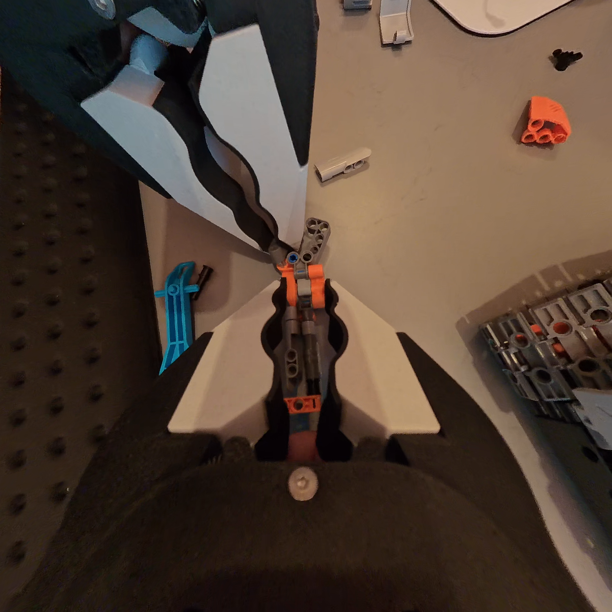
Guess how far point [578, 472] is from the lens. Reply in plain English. Point [578, 472] has a depth from the camera of 11.2 centimetres.
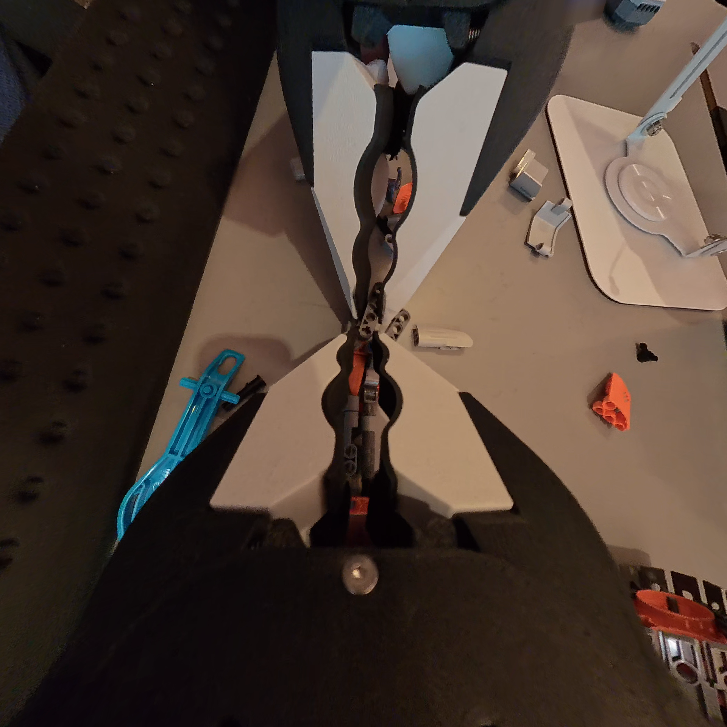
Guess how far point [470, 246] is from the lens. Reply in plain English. Point [470, 246] has a depth from the camera of 23.0 centimetres.
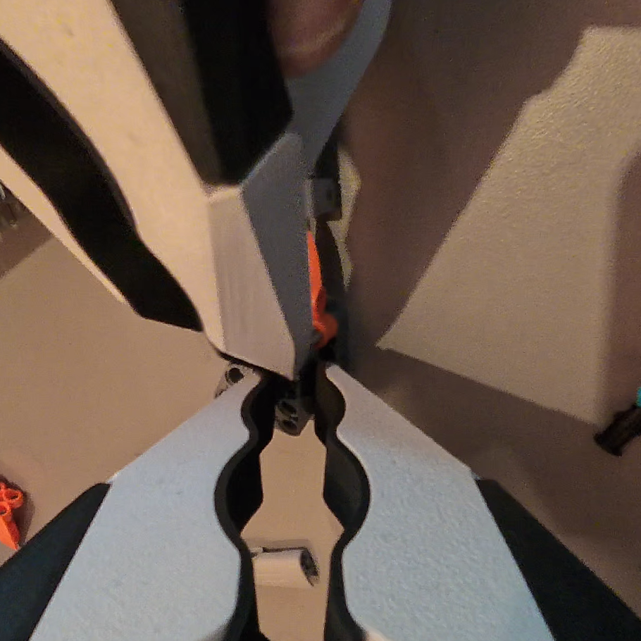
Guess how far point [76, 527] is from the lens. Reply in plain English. Point [76, 527] has a depth from the camera of 7.9 centimetres.
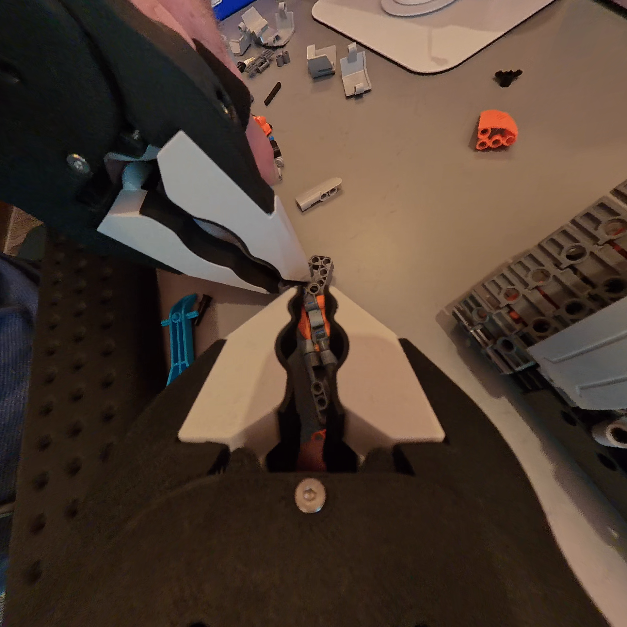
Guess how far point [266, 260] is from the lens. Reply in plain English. Point [266, 260] has a depth from the camera of 13.2 centimetres.
